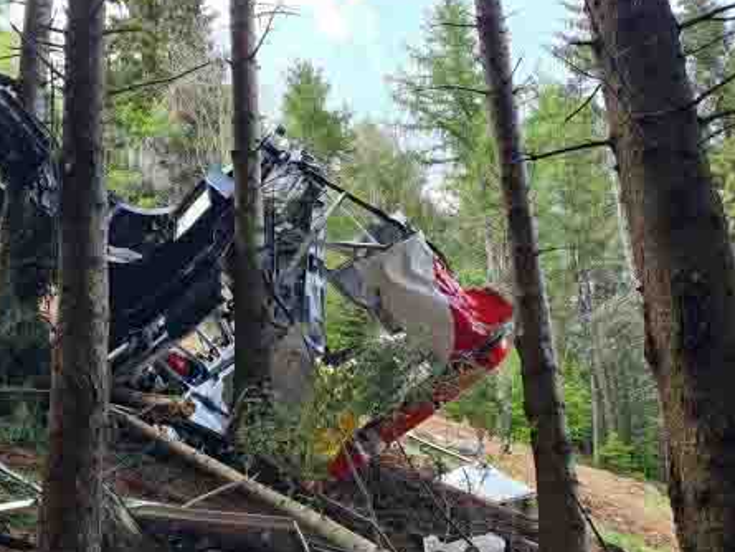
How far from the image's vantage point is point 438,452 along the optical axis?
11337 mm

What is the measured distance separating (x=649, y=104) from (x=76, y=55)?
8.59 ft

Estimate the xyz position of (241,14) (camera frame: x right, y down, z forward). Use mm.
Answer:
(-1303, -2708, 7947)

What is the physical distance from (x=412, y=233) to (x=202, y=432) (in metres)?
2.76

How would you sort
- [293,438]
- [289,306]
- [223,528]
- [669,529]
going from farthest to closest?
[669,529], [289,306], [293,438], [223,528]

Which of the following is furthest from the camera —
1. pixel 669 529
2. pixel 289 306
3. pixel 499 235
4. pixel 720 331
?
pixel 499 235

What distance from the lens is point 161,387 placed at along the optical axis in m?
7.94

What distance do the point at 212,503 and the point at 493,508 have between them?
442cm

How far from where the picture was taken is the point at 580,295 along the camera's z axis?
1174 inches

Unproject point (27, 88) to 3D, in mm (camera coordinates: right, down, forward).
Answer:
(-3614, -1990, 8043)

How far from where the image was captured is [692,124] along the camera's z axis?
2350mm

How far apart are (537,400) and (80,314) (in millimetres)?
3819

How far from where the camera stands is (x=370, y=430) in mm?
7243

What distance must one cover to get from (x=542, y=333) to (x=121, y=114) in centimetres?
1763

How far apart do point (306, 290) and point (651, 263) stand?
5.83 metres

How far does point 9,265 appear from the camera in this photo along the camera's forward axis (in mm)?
7232

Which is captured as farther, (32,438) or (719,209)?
(32,438)

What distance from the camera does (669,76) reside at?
94.2 inches

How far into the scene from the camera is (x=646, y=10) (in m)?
2.45

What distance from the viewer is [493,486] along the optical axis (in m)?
9.92

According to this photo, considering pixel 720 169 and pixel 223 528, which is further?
pixel 720 169

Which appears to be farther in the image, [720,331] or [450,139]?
[450,139]

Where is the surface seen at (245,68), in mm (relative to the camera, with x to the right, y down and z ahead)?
(-1256, -2122, 7865)
